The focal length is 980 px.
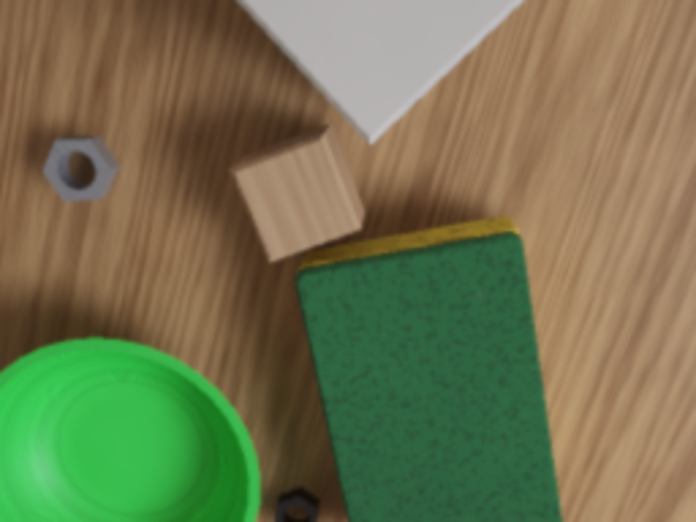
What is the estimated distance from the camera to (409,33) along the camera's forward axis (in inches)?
8.11

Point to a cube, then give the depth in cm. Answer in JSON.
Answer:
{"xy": [300, 194], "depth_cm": 24.6}

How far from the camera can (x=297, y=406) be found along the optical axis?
0.942ft

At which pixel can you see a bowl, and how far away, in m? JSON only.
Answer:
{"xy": [110, 474], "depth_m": 0.292}

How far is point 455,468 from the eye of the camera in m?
0.261

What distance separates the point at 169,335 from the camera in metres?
0.284

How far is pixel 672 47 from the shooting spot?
0.843 ft

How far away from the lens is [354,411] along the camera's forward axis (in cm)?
25.9

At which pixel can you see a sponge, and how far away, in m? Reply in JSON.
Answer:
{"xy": [433, 395], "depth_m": 0.256}

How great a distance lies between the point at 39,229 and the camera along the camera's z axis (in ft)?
0.915

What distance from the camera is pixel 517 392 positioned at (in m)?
0.255
